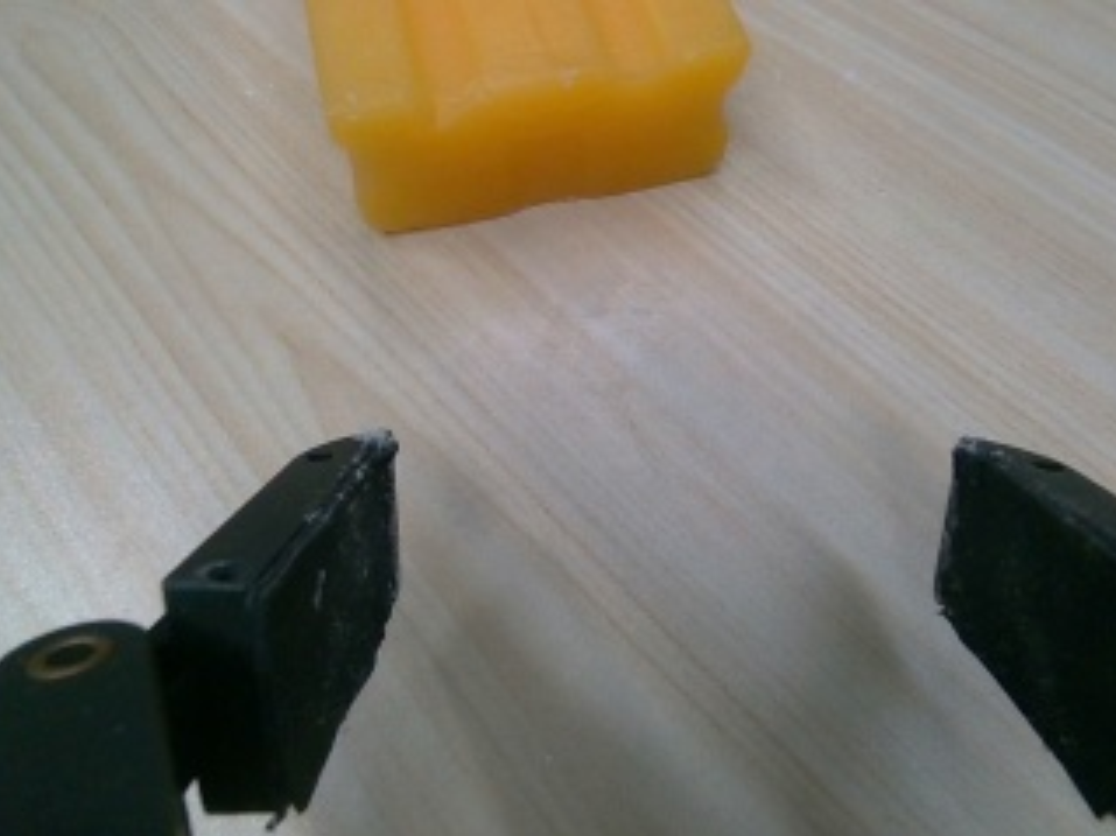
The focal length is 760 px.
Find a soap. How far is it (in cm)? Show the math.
Position in the image: (509, 103)
Edges: (327, 115), (722, 115)
Span in pixels = 722 - 327 = 395 px
Real span ≈ 6.8 cm
Depth = focal length · real span / span in pixels = 760 · 6.8 / 395 = 13.1 cm
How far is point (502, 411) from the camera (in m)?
0.131
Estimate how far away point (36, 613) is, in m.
0.115
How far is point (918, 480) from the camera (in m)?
0.129
